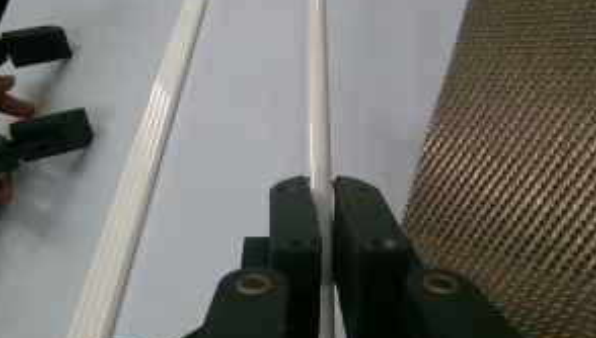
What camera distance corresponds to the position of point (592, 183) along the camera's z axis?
0.107m

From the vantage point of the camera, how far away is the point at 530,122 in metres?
0.120

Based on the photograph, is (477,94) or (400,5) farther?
(400,5)

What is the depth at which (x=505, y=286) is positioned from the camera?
111 mm

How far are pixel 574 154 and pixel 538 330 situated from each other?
0.145 feet

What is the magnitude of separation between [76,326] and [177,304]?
7.1 cm

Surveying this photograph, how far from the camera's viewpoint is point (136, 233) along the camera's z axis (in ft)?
0.675

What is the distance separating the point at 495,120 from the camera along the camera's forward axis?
0.125m

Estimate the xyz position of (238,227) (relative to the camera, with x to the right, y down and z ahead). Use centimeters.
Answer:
(-2.3, 2.3, 17.2)

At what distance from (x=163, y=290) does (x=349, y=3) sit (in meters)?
0.140

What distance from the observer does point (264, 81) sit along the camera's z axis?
18.7 cm

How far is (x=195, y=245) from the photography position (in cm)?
18.2

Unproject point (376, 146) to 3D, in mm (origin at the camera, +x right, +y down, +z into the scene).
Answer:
(26, -7, 146)

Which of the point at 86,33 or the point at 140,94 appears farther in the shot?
the point at 86,33

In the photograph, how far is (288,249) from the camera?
0.246 feet

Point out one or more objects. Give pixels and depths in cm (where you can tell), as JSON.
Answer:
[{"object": "golden woven placemat", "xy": [566, 148], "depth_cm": 11.3}, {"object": "single long white chopstick", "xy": [319, 67]}]

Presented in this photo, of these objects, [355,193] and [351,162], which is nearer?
[355,193]
